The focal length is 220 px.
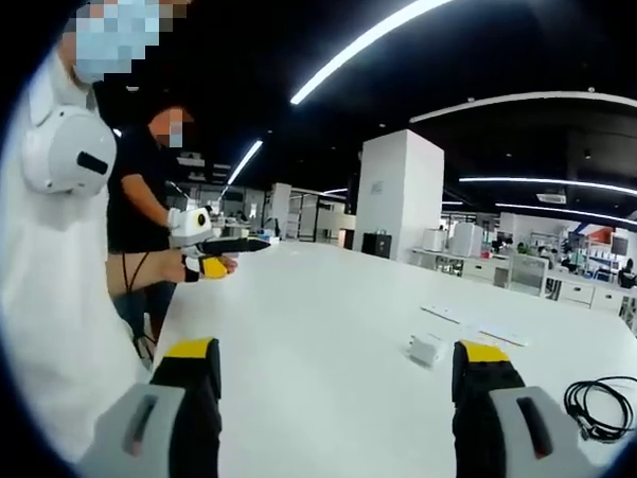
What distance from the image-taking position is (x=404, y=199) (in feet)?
9.798

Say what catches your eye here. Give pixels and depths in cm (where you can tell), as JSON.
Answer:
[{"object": "cable coil", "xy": [601, 403]}, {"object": "adapter", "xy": [425, 350], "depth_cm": 27.1}]

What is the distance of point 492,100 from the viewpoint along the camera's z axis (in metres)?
1.631

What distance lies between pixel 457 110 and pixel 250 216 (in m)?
5.607

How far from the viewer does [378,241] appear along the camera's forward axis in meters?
3.030

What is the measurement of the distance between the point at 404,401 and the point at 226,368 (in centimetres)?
22.2

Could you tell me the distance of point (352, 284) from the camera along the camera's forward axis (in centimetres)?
73.3

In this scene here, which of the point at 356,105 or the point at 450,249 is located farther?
the point at 356,105

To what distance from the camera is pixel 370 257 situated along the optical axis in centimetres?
147.4

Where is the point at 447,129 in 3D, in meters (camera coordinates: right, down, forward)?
(2.020, -1.789, 2.834)

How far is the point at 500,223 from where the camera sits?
5.040 metres

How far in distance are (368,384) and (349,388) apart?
27 mm

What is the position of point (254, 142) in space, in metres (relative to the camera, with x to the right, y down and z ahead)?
(-1.419, -2.112, 4.450)

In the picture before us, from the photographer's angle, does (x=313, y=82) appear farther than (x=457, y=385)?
Yes

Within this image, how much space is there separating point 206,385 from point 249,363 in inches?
8.80

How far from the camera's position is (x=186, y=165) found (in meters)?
5.725

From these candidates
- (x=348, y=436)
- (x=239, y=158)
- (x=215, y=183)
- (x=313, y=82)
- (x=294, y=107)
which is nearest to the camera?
(x=348, y=436)

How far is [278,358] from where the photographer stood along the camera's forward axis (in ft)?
0.910
